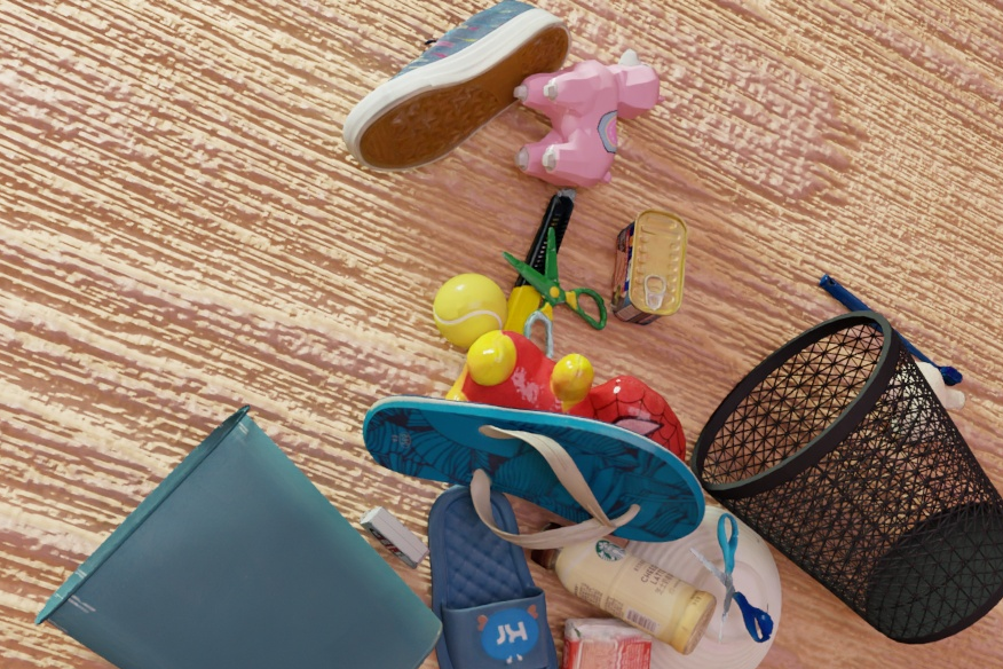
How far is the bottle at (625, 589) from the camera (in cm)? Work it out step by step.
Edges: (533, 552), (700, 640)
True span across the view ≈ 16.3 cm
Apparent span = √((700 − 533)² + (640 − 552)²) = 189 px
Focal length ≈ 1050 px
Depth = focal length × true span ÷ apparent span = 1050 × 16.3 ÷ 189 = 90.6 cm
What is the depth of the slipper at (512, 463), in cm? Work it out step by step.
Edges: (367, 411), (704, 508)
True span across the view ≈ 28.7 cm
Apparent span = √((704 − 367)² + (508 − 411)²) = 351 px
Depth = focal length × true span ÷ apparent span = 1050 × 28.7 ÷ 351 = 85.9 cm
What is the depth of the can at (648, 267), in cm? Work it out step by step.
Edges: (655, 209), (644, 325)
True span across the view ≈ 10.9 cm
Apparent span = √((655 − 644)² + (325 − 209)²) = 117 px
Depth = focal length × true span ÷ apparent span = 1050 × 10.9 ÷ 117 = 97.8 cm
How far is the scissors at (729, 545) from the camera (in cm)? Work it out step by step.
Edges: (719, 515), (766, 641)
True span across the view ≈ 11.5 cm
Apparent span = √((766 − 719)² + (641 − 515)²) = 134 px
Depth = focal length × true span ÷ apparent span = 1050 × 11.5 ÷ 134 = 90.1 cm
